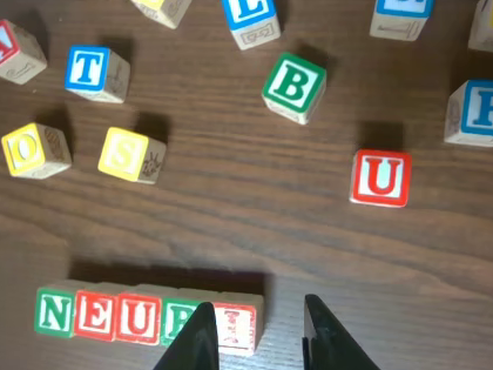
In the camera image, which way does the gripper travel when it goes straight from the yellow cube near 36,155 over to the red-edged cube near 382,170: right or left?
right
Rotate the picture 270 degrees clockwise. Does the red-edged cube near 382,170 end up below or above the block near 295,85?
above
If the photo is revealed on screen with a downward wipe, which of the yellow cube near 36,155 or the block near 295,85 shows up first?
the block
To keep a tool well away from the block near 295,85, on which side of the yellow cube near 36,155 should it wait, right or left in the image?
left
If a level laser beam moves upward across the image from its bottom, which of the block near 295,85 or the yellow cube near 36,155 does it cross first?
the yellow cube
